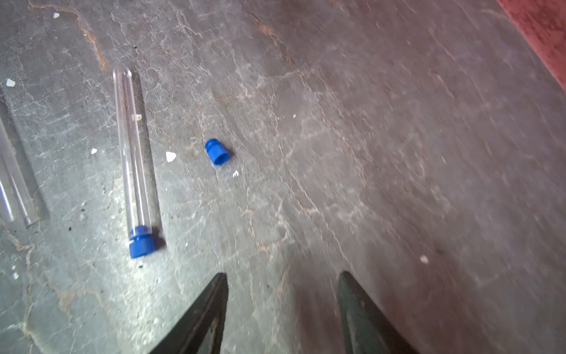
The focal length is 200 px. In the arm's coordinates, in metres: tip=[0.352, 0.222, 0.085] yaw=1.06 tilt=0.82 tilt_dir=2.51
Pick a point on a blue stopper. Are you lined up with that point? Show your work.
Blue stopper: pixel (219, 155)
Going straight down, the gripper lands at: (269, 273)
Gap right in the image ≈ -0.047 m
Gap up in the image ≈ 0.088 m
Image right, in the arm's axes = (cos(yaw), sin(yaw)) = (cos(1.06), sin(1.06)) = (0.489, 0.872)
Image up, in the arm's axes = (-sin(yaw), cos(yaw)) = (-0.872, 0.489)
Move = gap right · image right + gap up · image up = -0.047 · (0.489, 0.872) + 0.088 · (-0.872, 0.489) = (-0.100, 0.002) m
Goal = tip + move = (0.352, 0.222) + (-0.100, 0.002) = (0.252, 0.224) m
Length of the move = √((-0.100)² + 0.002²) = 0.100 m
Lined up (within 0.02 m)? 0.100 ≥ 0.02, so no
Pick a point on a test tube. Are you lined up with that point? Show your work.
Test tube: pixel (142, 244)
Going straight down, the gripper lands at: (269, 273)
Gap right in the image ≈ -0.094 m
Gap up in the image ≈ 0.019 m
Image right, in the arm's axes = (cos(yaw), sin(yaw)) = (cos(1.06), sin(1.06)) = (0.489, 0.872)
Image up, in the arm's axes = (-sin(yaw), cos(yaw)) = (-0.872, 0.489)
Move = gap right · image right + gap up · image up = -0.094 · (0.489, 0.872) + 0.019 · (-0.872, 0.489) = (-0.063, -0.073) m
Goal = tip + move = (0.352, 0.222) + (-0.063, -0.073) = (0.289, 0.149) m
Length of the move = √((-0.063)² + (-0.073)²) = 0.096 m
Lined up (within 0.02 m)? 0.096 ≥ 0.02, so no
